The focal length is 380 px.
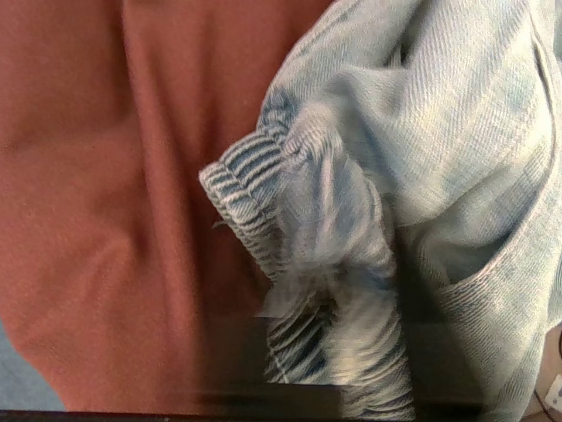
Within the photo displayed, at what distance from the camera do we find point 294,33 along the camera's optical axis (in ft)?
0.632

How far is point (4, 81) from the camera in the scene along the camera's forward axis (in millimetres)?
161

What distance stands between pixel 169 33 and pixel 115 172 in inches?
2.60

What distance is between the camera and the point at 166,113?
0.175 m

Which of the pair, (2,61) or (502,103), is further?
(2,61)

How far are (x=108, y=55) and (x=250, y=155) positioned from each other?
83 mm

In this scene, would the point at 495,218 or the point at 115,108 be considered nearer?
the point at 495,218

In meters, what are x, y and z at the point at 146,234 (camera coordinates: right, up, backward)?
(-0.060, -0.011, -0.175)

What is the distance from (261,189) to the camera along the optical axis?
14.3cm

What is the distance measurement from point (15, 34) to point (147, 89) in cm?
5.3

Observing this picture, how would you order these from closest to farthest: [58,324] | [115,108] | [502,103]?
[502,103] → [58,324] → [115,108]

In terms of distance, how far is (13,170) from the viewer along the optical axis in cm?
16.2

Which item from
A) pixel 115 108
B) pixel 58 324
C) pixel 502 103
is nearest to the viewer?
pixel 502 103

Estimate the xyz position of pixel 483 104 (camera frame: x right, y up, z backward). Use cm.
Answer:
(6.4, 3.3, -11.6)

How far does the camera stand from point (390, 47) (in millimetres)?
146

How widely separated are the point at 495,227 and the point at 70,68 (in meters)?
0.183

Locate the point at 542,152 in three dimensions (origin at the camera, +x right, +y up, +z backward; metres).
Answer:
(0.090, 0.020, -0.125)

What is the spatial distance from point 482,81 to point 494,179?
3.7cm

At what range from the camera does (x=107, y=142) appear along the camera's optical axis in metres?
0.175

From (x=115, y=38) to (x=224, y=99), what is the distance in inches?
2.07

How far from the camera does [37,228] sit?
0.161 m

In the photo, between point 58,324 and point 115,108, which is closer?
point 58,324

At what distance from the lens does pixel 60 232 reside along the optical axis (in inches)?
6.34
